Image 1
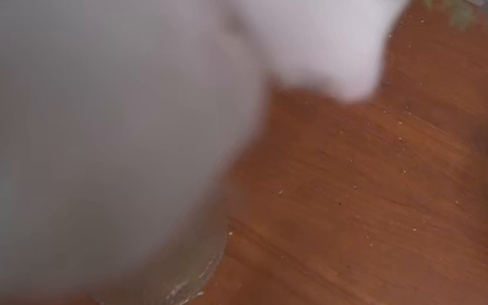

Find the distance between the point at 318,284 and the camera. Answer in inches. 10.4
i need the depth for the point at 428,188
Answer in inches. 11.7
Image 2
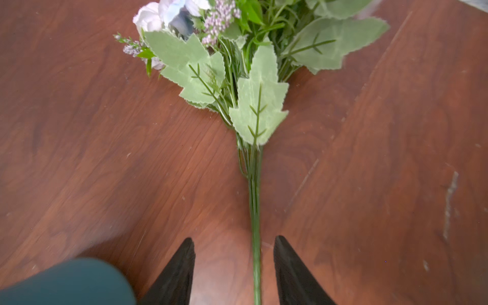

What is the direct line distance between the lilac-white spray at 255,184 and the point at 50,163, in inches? 7.9
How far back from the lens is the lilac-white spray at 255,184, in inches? 5.7
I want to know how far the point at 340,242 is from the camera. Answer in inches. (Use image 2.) 5.5
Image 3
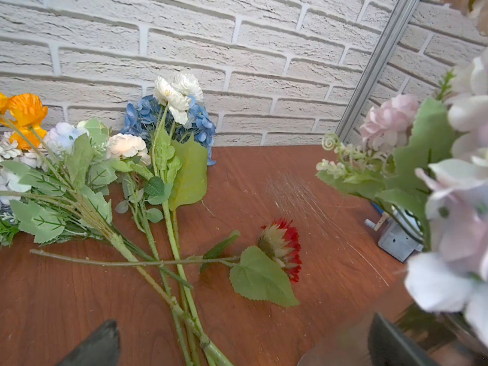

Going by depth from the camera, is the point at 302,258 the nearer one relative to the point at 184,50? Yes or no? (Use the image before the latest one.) no
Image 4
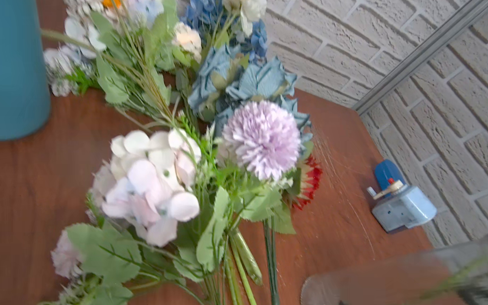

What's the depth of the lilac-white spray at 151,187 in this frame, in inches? 5.9
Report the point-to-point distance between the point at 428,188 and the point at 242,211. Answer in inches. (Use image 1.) 5.9
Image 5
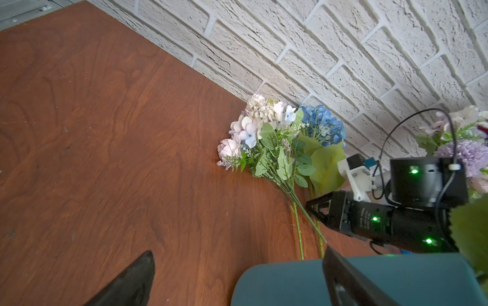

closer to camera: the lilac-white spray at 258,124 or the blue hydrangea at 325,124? lilac-white spray
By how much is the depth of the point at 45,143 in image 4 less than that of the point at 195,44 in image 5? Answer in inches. 6.3
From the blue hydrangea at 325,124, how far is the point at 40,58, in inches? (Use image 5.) 22.1
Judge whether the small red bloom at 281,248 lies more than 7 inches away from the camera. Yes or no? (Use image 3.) yes
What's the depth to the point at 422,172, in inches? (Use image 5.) 8.6
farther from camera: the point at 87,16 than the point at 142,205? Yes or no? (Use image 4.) yes
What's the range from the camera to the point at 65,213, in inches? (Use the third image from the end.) 12.7
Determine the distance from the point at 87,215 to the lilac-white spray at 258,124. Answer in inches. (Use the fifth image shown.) 10.3
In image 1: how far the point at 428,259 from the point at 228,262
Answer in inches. 5.5
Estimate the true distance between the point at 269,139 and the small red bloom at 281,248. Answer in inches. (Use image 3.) 16.0
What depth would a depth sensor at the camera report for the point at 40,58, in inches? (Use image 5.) 9.4
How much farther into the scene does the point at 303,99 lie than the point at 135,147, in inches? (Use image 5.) 9.6
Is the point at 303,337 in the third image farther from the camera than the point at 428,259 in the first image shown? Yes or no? yes
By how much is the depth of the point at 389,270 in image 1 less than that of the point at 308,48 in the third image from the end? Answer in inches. 12.7
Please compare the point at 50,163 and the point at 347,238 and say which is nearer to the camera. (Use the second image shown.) point at 347,238
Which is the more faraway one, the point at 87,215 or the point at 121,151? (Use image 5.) point at 121,151
